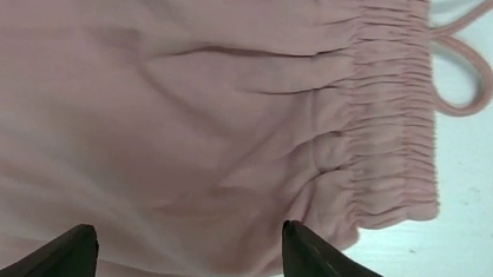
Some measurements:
<question>In this gripper-camera shot, is the pink cloth @ (x=185, y=68) positioned more than 5in from the fingertips, measured point to point?</question>
<answer>nope</answer>
<question>Are the gripper's fingertips right or left of the drawstring @ (x=442, y=35) from this viewpoint?</question>
<answer>left</answer>
<question>do the fingertips undershoot the drawstring @ (x=442, y=35) when the gripper goes 2in forward?</question>
<answer>yep</answer>
